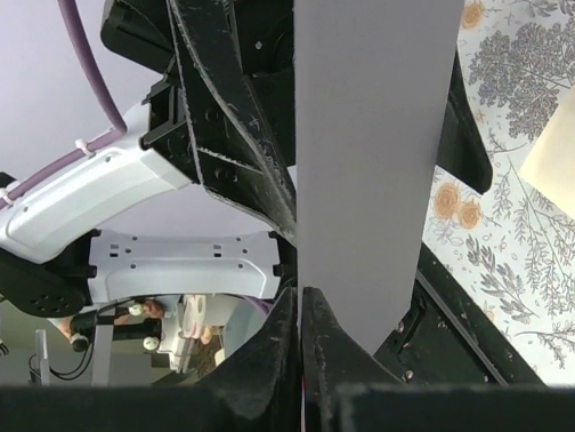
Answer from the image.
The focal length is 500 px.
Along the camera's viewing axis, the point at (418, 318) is 21.0 inches out.
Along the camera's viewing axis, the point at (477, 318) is 18.2 inches out.
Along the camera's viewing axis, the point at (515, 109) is 18.0 inches out.
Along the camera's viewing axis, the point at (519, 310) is 16.5 inches out.
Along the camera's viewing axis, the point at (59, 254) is 18.5 inches out.
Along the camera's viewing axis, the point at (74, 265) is 18.9 inches out.
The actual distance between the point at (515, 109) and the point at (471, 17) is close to 5.5 inches.
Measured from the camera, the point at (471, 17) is 21.0 inches away.
